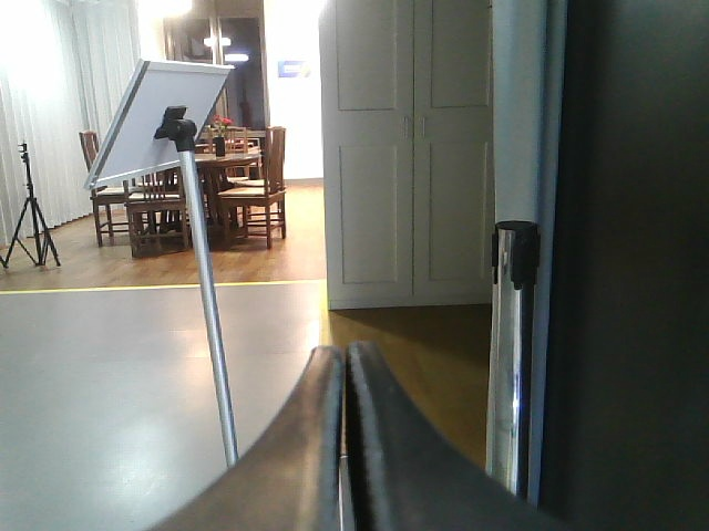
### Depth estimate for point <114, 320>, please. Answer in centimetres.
around 313.2 cm

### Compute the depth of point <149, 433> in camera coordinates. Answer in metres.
around 2.055 m

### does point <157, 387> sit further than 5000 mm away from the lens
no

